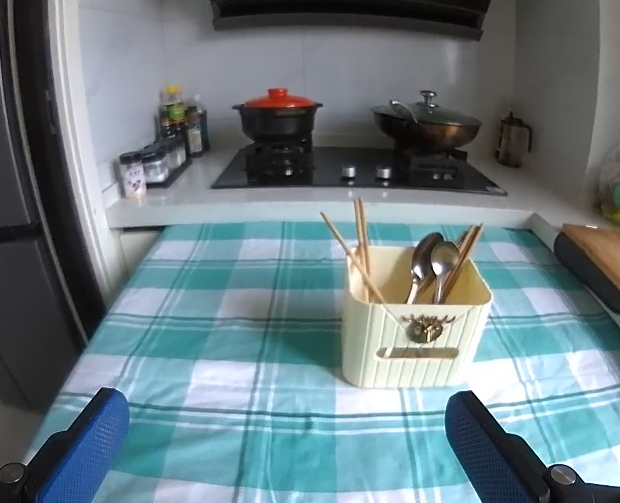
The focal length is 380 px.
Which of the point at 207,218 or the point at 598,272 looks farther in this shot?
the point at 207,218

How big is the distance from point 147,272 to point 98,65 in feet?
1.738

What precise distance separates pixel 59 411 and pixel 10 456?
1.133m

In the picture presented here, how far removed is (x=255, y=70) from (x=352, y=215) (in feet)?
2.373

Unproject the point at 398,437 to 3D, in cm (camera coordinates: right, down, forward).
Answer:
(9.9, 19.7, 36.6)

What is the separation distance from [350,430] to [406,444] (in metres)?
0.064

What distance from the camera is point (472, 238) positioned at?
0.465 metres

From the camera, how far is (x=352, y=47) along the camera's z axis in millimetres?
1169

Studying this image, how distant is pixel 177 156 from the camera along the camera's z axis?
3.462 feet

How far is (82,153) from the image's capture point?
69.6cm

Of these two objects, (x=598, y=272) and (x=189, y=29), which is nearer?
(x=598, y=272)

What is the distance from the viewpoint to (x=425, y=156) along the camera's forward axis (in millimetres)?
1006

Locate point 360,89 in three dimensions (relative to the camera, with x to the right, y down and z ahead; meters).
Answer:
(0.182, -0.570, 1.238)

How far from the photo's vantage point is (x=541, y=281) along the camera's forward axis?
2.104 feet

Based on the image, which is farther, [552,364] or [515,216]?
[515,216]

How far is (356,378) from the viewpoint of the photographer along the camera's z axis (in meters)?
0.427

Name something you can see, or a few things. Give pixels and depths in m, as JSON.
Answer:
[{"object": "teal checked tablecloth", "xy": [263, 430], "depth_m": 0.374}, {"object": "cream utensil holder", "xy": [416, 332], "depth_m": 0.386}]

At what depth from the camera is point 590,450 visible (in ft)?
1.031
